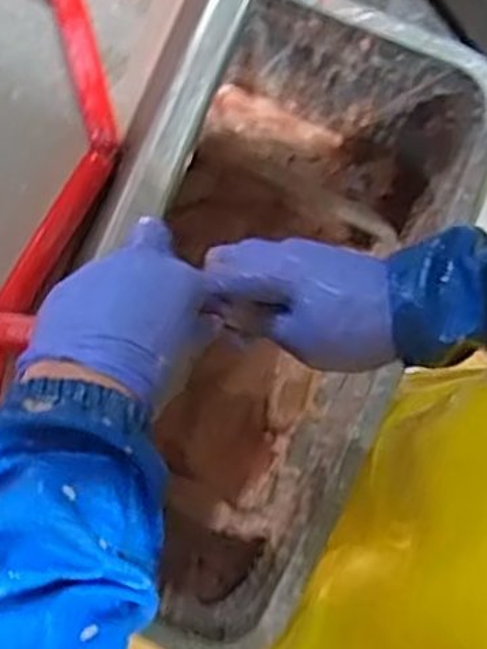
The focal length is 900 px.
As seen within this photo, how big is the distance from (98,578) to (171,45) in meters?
0.430

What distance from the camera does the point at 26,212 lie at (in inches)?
27.68

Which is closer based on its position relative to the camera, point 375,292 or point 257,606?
point 375,292

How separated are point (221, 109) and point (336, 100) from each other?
4.99 inches

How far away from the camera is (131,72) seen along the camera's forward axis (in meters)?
0.656

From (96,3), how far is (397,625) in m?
0.475

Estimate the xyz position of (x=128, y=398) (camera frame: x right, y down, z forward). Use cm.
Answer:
(-5.3, 3.4, 40.7)

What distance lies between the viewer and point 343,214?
2.816 ft

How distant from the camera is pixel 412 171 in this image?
919 millimetres

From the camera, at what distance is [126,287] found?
44.6 centimetres

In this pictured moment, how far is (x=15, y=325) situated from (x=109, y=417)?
20.2 centimetres

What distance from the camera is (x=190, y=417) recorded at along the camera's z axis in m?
0.827

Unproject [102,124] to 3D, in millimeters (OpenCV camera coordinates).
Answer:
(-102, -145, 643)

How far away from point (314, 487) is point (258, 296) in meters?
0.229

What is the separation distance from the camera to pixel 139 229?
486mm

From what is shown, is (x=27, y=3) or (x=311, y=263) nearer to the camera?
(x=311, y=263)

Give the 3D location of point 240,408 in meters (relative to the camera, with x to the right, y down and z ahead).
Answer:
(-0.004, 0.077, 0.836)

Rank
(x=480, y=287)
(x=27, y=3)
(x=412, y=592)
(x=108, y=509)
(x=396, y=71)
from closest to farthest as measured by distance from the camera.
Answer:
(x=108, y=509) < (x=412, y=592) < (x=480, y=287) < (x=27, y=3) < (x=396, y=71)

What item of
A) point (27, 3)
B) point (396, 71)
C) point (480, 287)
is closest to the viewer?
point (480, 287)

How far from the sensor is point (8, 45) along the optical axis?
0.663m

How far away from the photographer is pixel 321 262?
1.750 ft

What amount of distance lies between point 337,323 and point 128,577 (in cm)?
22.6

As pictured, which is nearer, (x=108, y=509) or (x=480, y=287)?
(x=108, y=509)
